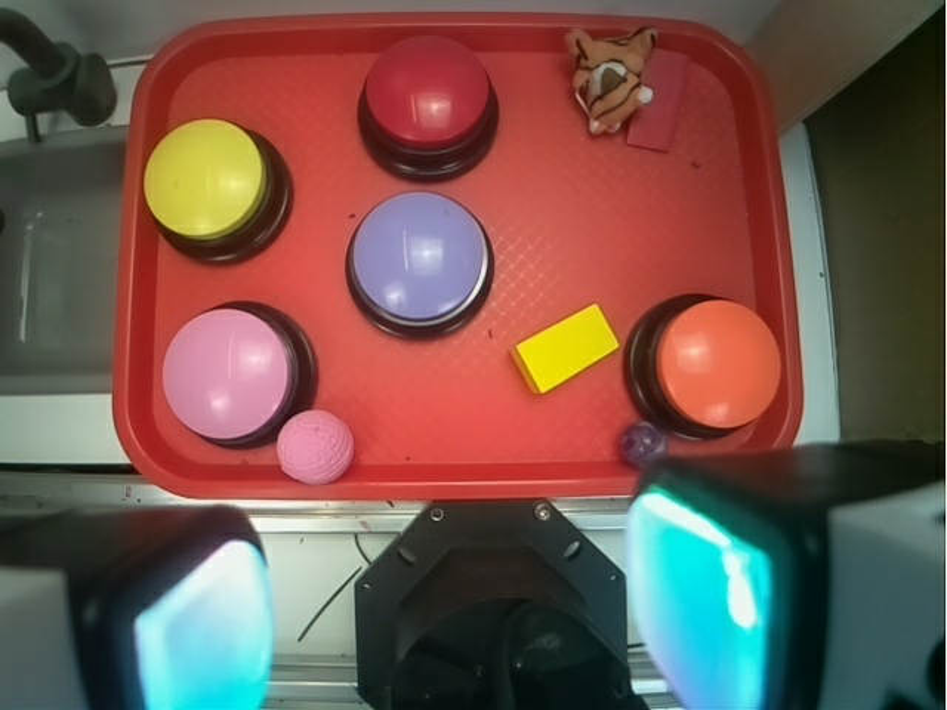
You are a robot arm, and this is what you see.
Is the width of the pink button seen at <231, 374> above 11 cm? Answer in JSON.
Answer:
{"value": false}
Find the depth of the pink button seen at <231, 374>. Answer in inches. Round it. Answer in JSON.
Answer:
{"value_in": 10}
